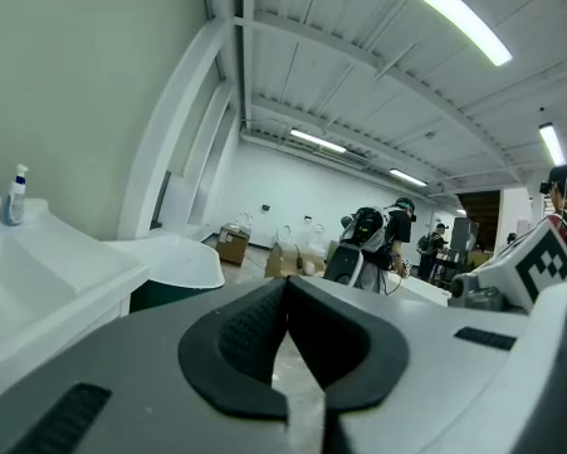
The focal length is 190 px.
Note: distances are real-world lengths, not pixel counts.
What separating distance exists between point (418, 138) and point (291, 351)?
3369 millimetres

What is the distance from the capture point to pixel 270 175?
12.620 ft

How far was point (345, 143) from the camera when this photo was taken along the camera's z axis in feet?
11.000

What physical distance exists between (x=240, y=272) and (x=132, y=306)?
1924 mm

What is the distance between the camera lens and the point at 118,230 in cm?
109.5

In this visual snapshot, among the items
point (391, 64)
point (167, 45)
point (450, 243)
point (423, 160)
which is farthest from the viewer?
point (450, 243)

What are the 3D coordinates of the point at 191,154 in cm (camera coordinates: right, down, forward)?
(-104.8, -79.5, 192.3)

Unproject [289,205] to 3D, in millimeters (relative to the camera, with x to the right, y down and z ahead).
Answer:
(131, -445, 3971)

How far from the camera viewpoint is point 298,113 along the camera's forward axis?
2.709 m

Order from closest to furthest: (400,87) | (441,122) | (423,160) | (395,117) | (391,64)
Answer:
(391,64)
(400,87)
(441,122)
(395,117)
(423,160)

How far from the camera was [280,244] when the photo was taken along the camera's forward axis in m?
2.121

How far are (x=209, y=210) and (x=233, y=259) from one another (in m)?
0.951

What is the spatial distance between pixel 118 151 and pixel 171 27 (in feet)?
2.856

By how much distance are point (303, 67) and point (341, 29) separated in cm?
71.0

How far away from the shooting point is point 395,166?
3517 mm

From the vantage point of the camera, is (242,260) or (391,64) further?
(242,260)

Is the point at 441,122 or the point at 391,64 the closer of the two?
the point at 391,64

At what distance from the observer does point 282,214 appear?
398.4 centimetres

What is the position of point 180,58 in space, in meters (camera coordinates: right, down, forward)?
(-0.794, -1.218, 0.975)

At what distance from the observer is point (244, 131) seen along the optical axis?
3.520 meters

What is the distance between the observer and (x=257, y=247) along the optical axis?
13.249ft

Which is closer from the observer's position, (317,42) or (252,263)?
(317,42)

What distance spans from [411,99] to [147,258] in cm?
310.6
